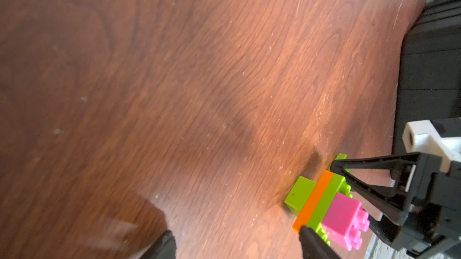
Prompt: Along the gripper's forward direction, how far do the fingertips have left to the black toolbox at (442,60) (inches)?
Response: 10.0 in more.

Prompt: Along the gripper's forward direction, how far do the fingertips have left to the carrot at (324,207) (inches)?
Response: 1.9 in more.

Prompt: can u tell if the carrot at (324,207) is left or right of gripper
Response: Should be right.

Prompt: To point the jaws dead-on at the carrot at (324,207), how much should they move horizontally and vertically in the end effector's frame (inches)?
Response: To center the carrot at (324,207) on the tool axis, the gripper moves 3.0 in to the right and 1.4 in down.

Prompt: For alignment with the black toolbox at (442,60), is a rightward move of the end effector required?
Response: Yes

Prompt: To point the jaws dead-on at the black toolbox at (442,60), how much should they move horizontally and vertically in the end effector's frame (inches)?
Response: Shift 13.7 in to the right and 2.7 in up.

